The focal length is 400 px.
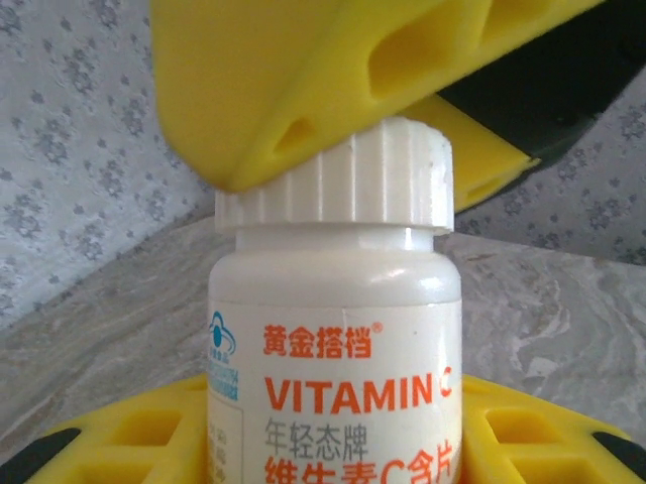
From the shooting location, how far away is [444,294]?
54 mm

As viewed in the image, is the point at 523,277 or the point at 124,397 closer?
the point at 124,397

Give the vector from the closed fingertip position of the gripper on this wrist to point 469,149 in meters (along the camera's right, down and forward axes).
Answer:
(0.035, -0.058, 0.007)

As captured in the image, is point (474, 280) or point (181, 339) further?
point (474, 280)

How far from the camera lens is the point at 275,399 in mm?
49

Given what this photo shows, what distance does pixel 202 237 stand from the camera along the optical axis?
0.576 meters

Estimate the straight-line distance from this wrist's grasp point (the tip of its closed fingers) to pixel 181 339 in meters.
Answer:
0.345

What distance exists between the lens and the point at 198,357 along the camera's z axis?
1.237 ft

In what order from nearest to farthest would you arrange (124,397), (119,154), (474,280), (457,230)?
1. (124,397)
2. (474,280)
3. (119,154)
4. (457,230)

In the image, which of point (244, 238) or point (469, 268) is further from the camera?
point (469, 268)

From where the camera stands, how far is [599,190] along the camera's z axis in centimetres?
54.3

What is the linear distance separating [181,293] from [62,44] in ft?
0.990

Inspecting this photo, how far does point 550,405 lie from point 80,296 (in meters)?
0.509

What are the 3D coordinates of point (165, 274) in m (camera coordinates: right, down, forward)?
(-0.204, 0.040, 0.495)

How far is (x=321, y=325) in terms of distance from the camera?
48 millimetres

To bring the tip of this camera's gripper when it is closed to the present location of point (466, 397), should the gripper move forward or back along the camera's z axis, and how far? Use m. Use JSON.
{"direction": "back", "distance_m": 0.018}

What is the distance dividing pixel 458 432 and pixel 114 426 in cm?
5.7

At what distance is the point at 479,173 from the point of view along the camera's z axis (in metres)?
0.099

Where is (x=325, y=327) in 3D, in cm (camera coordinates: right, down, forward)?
(0.0, 1.0, 4.8)

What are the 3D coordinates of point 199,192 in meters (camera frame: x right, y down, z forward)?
(-0.220, -0.087, 0.677)

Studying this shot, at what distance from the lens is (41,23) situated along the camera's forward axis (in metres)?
0.405

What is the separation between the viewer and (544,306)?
1.424 ft

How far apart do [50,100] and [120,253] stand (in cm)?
20.7

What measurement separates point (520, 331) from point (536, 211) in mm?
260

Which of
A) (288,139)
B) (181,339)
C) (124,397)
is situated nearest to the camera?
(288,139)

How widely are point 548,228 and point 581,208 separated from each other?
52 mm

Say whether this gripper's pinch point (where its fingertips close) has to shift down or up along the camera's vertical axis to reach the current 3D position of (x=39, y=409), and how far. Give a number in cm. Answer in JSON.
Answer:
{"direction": "down", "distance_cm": 10.5}
